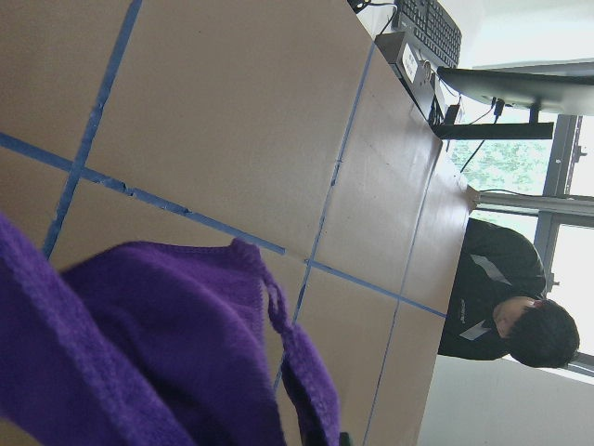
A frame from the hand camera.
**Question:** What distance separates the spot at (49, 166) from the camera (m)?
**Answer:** 0.358 m

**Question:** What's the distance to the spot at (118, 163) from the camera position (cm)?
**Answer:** 40.6 cm

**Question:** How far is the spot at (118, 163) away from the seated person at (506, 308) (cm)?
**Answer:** 141.8 cm

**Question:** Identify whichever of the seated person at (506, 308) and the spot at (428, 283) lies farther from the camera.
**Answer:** the seated person at (506, 308)

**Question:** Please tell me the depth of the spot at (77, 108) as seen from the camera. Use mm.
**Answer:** 370 mm

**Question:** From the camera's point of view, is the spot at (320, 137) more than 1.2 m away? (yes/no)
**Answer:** no

